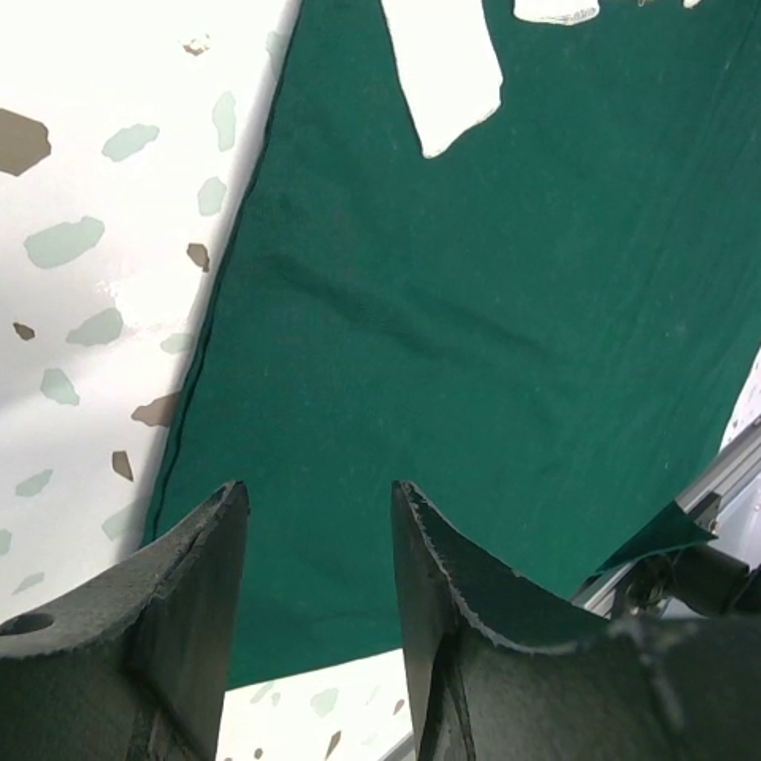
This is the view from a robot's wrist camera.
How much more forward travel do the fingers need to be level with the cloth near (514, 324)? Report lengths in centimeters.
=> Roughly 14.6 centimeters ahead of the tips.
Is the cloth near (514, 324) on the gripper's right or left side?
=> Right, as far as I can tell.
